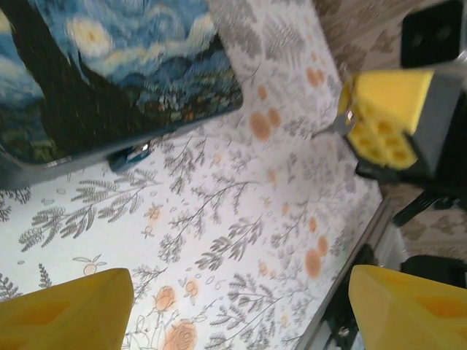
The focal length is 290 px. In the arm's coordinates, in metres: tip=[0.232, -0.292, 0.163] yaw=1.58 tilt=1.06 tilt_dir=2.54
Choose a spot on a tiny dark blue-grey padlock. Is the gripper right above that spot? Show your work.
Tiny dark blue-grey padlock: pixel (131, 156)
Going straight down, the gripper lands at: (86, 278)
Offset right in the picture ≈ 0.007 m
Offset up in the picture ≈ 0.083 m
Picture right, in the arm's axes = (cos(yaw), sin(yaw)) = (cos(1.58), sin(1.58)) = (-0.009, 1.000)
Picture up, in the arm's axes = (-sin(yaw), cos(yaw)) = (-1.000, -0.009)
Move = offset right * picture right + offset up * picture up = 0.007 * (-0.009, 1.000) + 0.083 * (-1.000, -0.009) = (-0.083, 0.006) m
New position = tip + move = (0.232, -0.292) + (-0.083, 0.006) = (0.149, -0.286) m
Length of the move = sqrt((-0.083)^2 + 0.006^2) = 0.083 m
Lined up (within 0.02 m)? 0.083 >= 0.02, so no
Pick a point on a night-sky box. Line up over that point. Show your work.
Night-sky box: pixel (109, 66)
Going straight down, the gripper lands at: (86, 278)
Offset right in the picture ≈ -0.031 m (as if seen from straight overhead; perspective puts the point's pixel right of the landing spot)
Offset up in the picture ≈ 0.113 m
Picture right, in the arm's axes = (cos(yaw), sin(yaw)) = (cos(1.58), sin(1.58)) = (-0.009, 1.000)
Picture up, in the arm's axes = (-sin(yaw), cos(yaw)) = (-1.000, -0.009)
Move = offset right * picture right + offset up * picture up = -0.031 * (-0.009, 1.000) + 0.113 * (-1.000, -0.009) = (-0.113, -0.032) m
New position = tip + move = (0.232, -0.292) + (-0.113, -0.032) = (0.119, -0.324) m
Length of the move = sqrt((-0.113)^2 + (-0.032)^2) = 0.117 m
Lined up before moving (within 0.02 m)? 0.117 >= 0.02, so no
